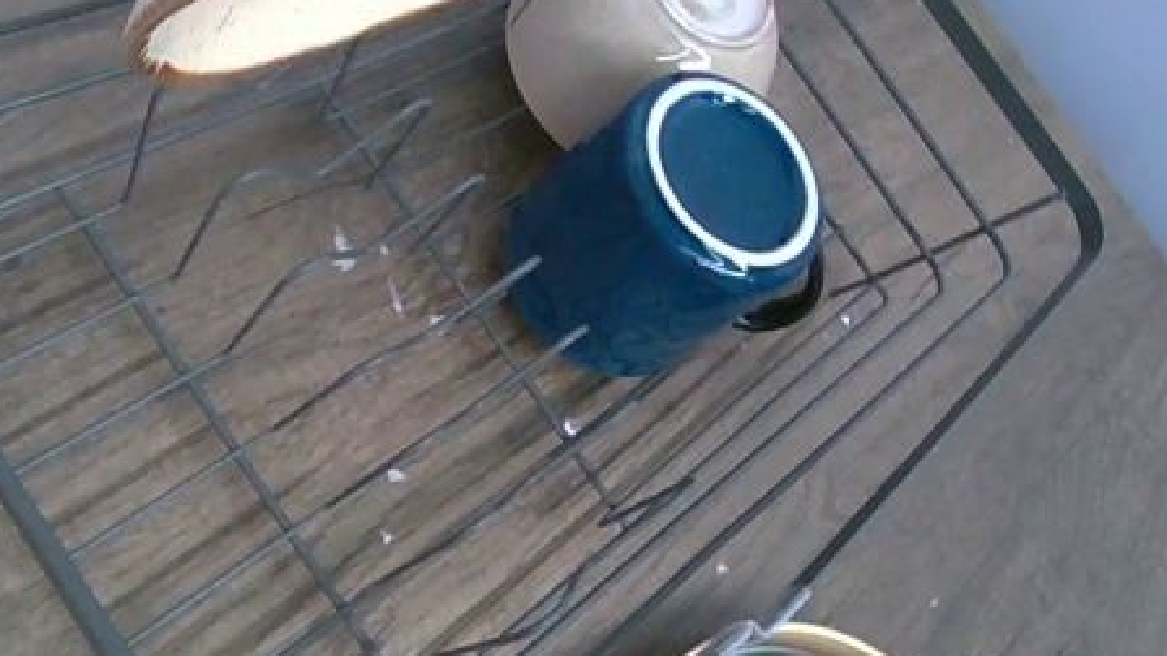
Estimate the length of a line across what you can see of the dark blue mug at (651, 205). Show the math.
Real span: about 8.4 cm
Edges: (620, 116), (700, 342)
Span in pixels = sqrt((700 - 620)^2 + (342 - 116)^2) = 240 px
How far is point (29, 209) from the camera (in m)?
0.341
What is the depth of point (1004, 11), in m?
0.688
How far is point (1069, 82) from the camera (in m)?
0.681
